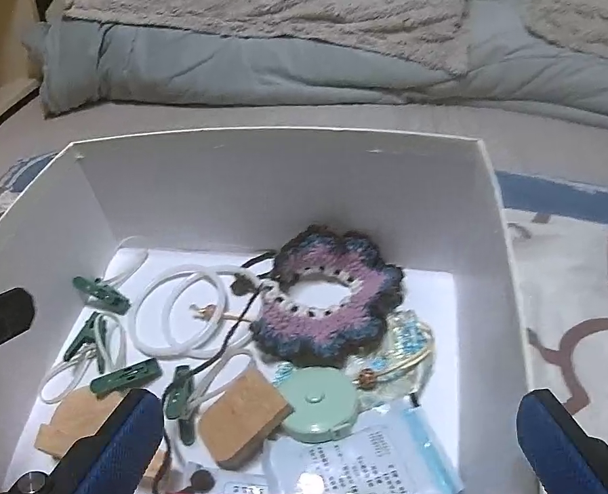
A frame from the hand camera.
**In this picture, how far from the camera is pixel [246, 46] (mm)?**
582mm

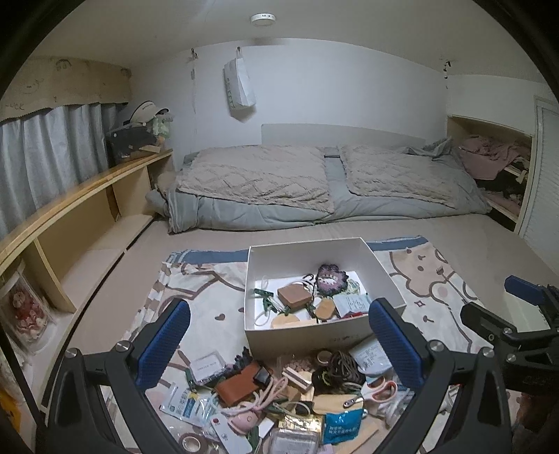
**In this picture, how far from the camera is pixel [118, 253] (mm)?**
663mm

